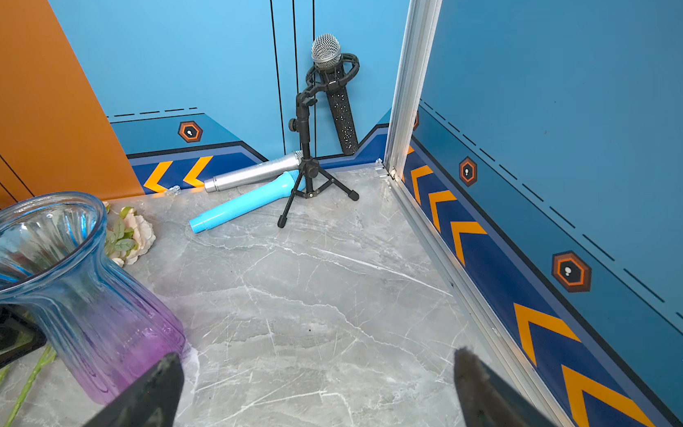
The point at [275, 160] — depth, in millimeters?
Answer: That's 610mm.
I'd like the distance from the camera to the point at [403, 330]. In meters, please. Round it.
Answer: It's roughly 0.39m from the lens.
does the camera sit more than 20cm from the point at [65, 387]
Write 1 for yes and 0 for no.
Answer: 1
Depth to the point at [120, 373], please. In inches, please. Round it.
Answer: 10in, roughly.
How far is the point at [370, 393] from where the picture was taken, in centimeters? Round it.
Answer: The point at [370, 393] sits about 33cm away.
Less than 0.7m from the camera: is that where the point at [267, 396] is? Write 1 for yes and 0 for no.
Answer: 1
